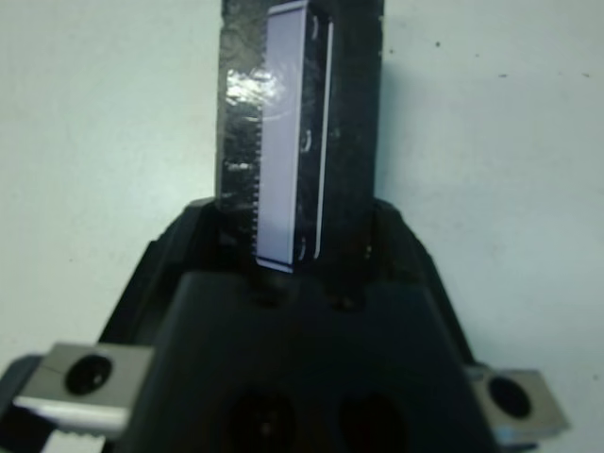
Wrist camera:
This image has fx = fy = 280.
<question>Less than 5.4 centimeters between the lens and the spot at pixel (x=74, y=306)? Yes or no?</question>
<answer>No</answer>
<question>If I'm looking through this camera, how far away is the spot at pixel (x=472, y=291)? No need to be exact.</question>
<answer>Somewhere near 10 centimeters.</answer>
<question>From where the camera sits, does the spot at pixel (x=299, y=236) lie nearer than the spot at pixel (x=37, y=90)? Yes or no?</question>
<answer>Yes</answer>
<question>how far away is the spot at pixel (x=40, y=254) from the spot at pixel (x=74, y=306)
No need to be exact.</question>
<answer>Roughly 3 centimeters.</answer>
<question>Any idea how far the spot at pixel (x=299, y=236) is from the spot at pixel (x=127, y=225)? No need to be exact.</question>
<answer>About 8 centimeters apart.</answer>
